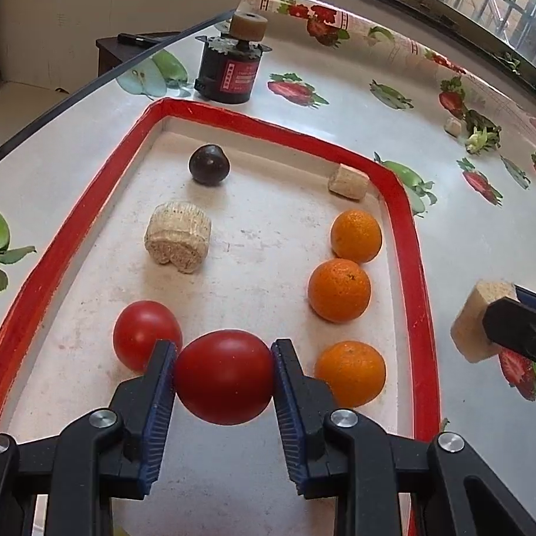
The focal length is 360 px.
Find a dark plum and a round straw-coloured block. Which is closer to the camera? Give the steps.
Dark plum: pixel (208, 164), depth ≈ 23.6 cm
Round straw-coloured block: pixel (177, 245), depth ≈ 18.1 cm
Depths: 18.1 < 23.6
Closer to the camera: round straw-coloured block
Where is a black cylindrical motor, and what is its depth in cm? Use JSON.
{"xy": [232, 68], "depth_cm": 30.8}
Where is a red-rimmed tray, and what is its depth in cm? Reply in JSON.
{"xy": [412, 248], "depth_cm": 22.3}
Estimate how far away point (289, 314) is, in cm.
19.9
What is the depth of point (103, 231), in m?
0.209
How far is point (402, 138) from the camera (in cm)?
38.5
